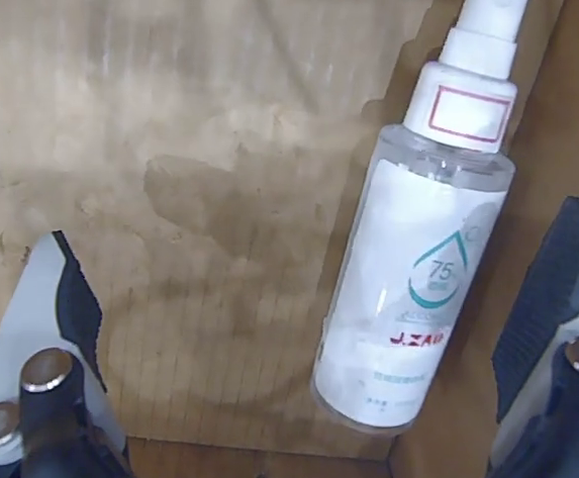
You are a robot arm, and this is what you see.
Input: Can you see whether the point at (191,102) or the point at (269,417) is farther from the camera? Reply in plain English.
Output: Of the pair the point at (191,102) and the point at (269,417), the one farther out is the point at (269,417).
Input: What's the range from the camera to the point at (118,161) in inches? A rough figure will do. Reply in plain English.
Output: The point at (118,161) sits 6 inches from the camera.
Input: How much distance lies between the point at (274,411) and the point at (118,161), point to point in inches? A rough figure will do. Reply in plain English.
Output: A string stretched from the point at (274,411) to the point at (118,161) would measure 5 inches.
